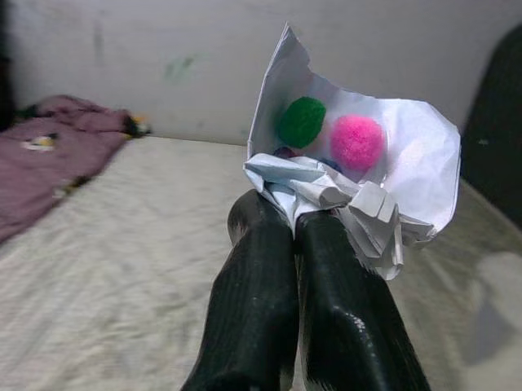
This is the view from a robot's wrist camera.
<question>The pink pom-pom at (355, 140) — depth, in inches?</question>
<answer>About 5.3 in.</answer>
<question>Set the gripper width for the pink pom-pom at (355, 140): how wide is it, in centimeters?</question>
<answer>About 2.3 cm.</answer>
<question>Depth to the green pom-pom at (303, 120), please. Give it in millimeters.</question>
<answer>About 128 mm.</answer>
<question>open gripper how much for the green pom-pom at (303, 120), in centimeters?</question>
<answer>About 1.6 cm.</answer>
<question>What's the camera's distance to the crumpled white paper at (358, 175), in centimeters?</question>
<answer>About 13.3 cm.</answer>
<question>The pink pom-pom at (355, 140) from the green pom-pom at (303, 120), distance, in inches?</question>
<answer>About 0.9 in.</answer>
